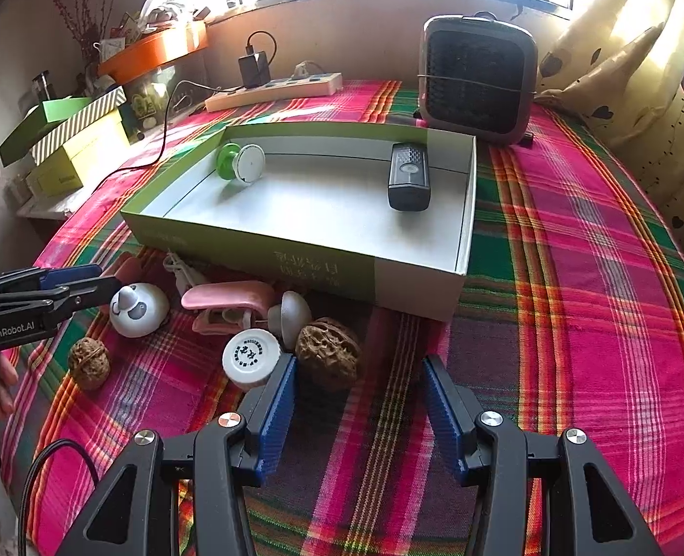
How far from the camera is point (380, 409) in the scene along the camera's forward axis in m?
0.116

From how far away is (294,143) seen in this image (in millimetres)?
256

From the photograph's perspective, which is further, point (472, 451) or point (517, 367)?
point (517, 367)

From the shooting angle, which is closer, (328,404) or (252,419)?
(252,419)

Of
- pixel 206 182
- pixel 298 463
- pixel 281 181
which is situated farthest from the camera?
pixel 206 182

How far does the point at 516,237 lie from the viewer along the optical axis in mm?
170

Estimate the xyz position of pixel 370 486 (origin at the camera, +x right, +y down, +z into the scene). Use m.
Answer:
(0.010, 0.080, 0.095)

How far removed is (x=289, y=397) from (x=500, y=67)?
11.71 inches

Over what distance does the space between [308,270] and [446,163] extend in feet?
0.496

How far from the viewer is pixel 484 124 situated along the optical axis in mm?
240

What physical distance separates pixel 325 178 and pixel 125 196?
0.852ft

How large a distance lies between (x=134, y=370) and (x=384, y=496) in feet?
0.484

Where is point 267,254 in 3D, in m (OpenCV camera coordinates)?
(-0.038, -0.012, 0.147)

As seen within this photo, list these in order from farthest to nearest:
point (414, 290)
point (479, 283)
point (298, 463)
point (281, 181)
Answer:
point (281, 181) → point (479, 283) → point (414, 290) → point (298, 463)

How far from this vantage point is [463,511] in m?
0.082

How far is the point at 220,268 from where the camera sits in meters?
0.178

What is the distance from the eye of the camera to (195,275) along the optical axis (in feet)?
0.532

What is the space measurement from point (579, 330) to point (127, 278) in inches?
11.13

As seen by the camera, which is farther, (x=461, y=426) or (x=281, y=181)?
(x=281, y=181)

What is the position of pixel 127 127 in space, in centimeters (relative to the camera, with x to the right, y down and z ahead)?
(-50.4, -35.2, 50.1)

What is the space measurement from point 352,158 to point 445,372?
0.665 ft

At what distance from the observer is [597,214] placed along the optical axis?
182 mm

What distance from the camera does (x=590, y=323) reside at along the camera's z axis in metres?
0.123
